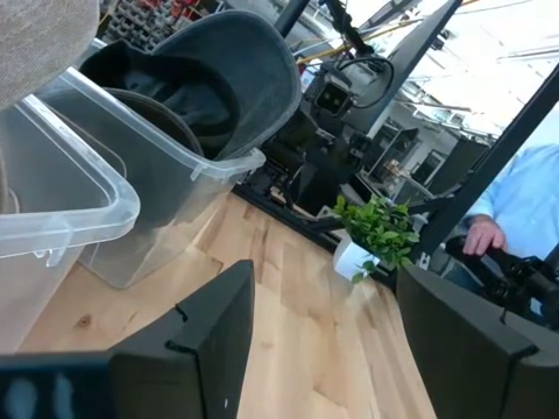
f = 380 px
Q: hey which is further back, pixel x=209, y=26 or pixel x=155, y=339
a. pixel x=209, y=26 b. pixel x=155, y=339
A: a.
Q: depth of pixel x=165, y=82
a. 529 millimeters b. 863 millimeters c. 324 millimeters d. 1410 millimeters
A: a.
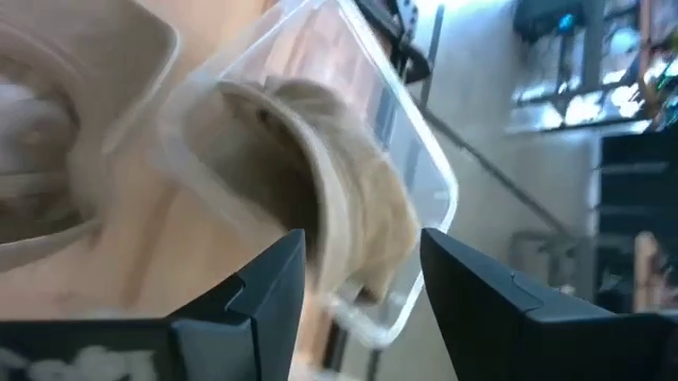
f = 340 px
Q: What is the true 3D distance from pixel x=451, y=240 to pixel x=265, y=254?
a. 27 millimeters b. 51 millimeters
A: b.
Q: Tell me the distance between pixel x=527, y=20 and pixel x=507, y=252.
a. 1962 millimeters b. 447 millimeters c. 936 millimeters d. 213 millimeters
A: a.
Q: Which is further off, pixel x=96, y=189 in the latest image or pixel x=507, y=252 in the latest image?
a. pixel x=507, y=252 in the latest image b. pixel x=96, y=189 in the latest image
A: a.
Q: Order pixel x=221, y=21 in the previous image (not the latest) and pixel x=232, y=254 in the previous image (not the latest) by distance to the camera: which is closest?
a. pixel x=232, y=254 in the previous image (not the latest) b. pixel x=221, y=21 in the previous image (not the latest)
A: b.
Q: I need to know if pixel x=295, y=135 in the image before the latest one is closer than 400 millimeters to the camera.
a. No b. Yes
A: a.
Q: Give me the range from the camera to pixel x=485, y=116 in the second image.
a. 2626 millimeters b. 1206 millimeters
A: a.
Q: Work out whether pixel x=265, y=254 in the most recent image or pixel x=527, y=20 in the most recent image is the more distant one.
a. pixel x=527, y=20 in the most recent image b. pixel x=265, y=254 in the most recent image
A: a.
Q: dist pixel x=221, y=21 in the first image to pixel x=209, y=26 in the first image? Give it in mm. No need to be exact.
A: 18 millimeters
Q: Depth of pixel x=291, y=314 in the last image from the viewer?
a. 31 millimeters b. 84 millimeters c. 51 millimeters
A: b.
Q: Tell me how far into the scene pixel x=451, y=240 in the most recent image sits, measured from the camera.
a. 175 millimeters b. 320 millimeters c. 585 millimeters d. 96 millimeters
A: d.
